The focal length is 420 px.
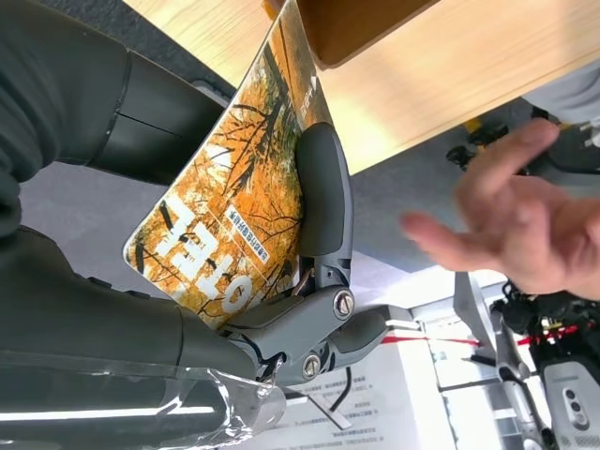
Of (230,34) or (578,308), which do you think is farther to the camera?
(578,308)

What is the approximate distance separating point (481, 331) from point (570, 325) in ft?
5.106

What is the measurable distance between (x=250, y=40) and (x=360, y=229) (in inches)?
96.62

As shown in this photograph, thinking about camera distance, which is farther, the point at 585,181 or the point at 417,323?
the point at 417,323

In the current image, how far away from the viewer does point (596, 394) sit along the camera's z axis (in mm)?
1342

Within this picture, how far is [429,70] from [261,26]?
19.9cm

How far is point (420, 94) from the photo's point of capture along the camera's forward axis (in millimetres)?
490

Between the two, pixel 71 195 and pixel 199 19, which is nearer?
pixel 199 19

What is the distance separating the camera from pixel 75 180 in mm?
1811

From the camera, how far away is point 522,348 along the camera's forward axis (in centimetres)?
172.1

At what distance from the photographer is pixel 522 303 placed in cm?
166.9

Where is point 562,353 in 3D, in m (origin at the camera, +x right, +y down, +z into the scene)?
(0.969, 0.477, 1.529)

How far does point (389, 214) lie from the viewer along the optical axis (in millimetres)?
2643

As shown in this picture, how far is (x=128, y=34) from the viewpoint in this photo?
1205 mm

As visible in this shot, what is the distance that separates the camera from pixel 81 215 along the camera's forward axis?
6.800ft

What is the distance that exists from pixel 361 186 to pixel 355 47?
205.9 cm

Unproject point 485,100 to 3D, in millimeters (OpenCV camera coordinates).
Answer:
(233, -156, 520)

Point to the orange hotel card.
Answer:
(232, 217)
